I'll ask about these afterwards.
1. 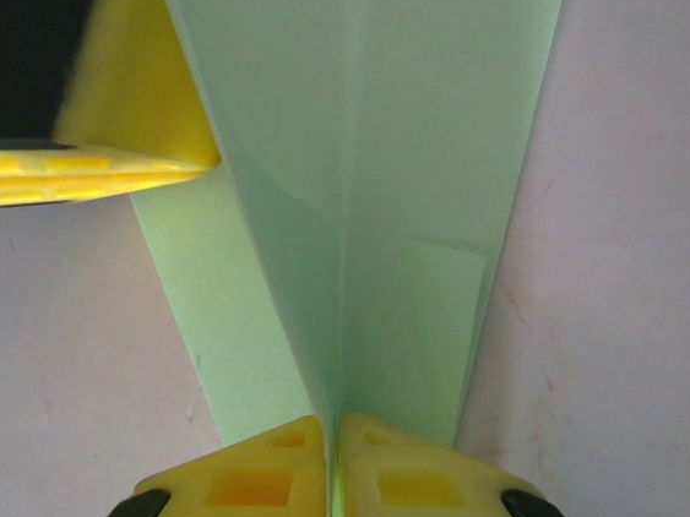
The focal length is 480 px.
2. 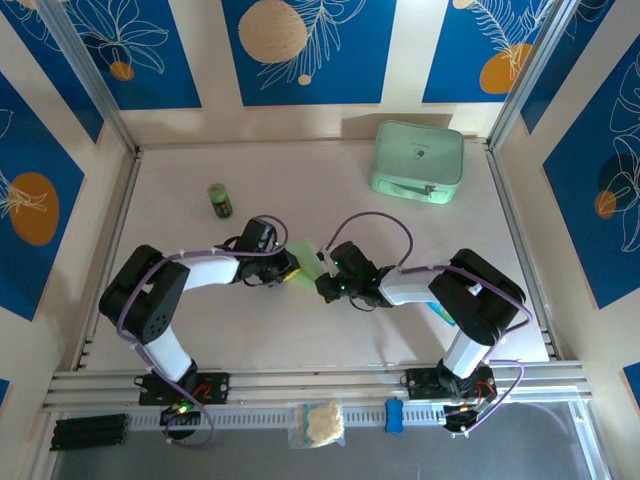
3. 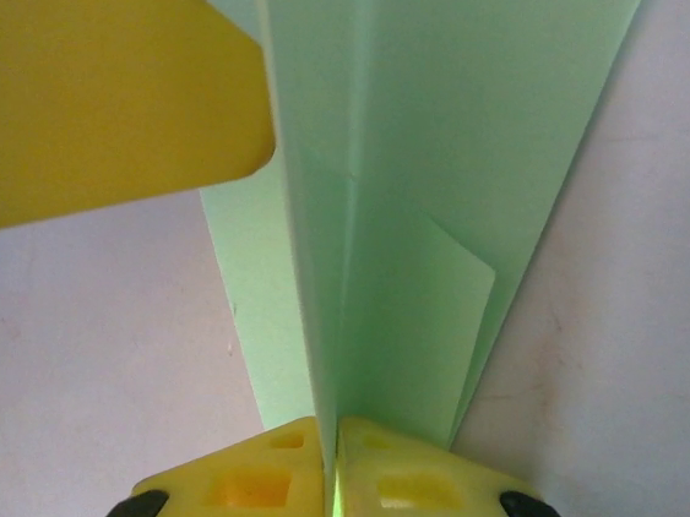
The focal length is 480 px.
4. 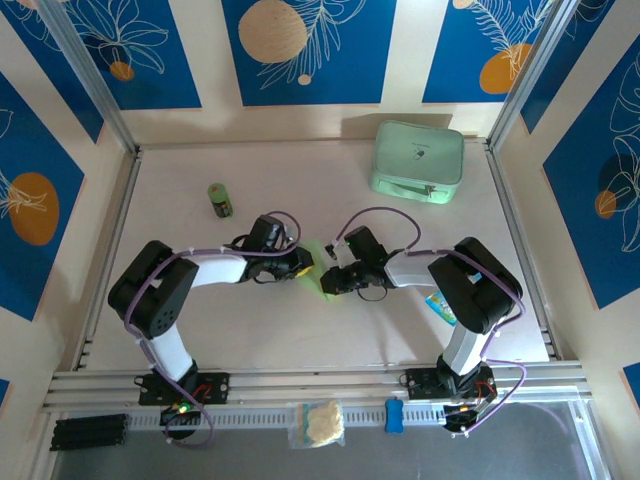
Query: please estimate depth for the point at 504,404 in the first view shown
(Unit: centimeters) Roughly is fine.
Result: 9
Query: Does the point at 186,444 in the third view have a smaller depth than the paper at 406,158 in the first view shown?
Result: no
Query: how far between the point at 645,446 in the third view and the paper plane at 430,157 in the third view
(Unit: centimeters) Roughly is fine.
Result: 5
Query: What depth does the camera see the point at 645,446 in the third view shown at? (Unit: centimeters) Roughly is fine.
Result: 7
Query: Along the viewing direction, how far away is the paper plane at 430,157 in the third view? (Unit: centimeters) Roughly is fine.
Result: 8
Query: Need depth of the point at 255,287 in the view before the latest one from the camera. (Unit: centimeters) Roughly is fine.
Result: 11
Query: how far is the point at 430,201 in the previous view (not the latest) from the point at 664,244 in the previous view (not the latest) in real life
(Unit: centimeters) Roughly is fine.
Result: 3
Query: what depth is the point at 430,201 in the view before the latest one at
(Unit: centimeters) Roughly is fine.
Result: 8
